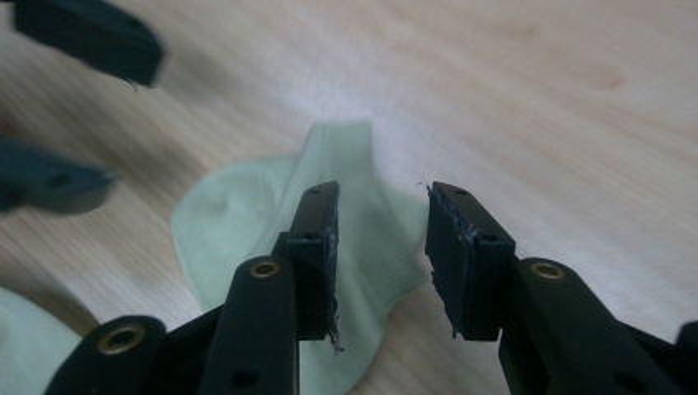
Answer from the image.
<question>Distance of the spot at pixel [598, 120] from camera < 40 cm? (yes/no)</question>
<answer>Yes</answer>
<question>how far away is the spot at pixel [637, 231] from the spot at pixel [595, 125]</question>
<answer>4.5 cm</answer>
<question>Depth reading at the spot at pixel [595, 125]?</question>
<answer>14.7 cm</answer>
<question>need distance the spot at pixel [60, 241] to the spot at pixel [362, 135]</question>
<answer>12.8 cm</answer>
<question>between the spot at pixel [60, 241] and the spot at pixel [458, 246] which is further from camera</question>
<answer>The spot at pixel [60, 241]</answer>
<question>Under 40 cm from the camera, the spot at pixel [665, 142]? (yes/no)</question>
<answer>Yes</answer>
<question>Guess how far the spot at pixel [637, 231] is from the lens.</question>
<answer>13.2 cm</answer>
